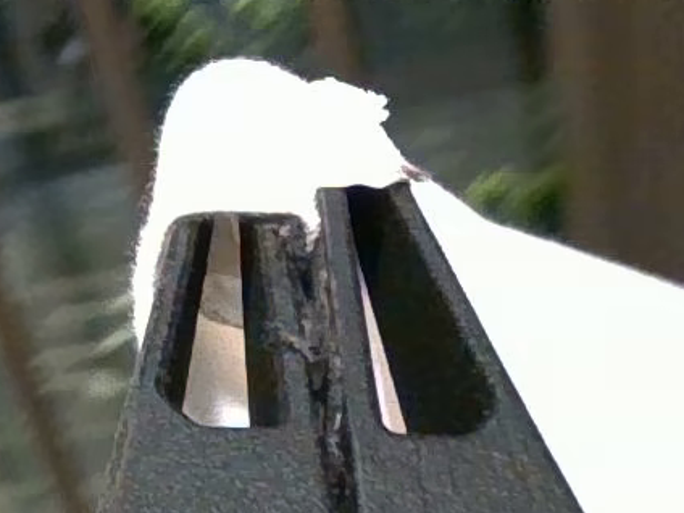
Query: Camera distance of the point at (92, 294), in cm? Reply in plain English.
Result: The estimated depth of the point at (92, 294) from the camera is 70.8 cm.
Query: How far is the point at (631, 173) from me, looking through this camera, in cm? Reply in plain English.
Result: Along the camera's viewing axis, the point at (631, 173) is 63.6 cm out.
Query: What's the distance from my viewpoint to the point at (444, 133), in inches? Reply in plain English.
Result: The range from the camera to the point at (444, 133) is 25.1 in.
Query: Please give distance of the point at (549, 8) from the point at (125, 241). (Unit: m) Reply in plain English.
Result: Taking depth into account, the point at (549, 8) and the point at (125, 241) are 0.303 m apart.
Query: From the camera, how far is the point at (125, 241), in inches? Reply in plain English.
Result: The point at (125, 241) is at a depth of 26.9 in.
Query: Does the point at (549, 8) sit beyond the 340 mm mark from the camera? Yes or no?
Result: yes
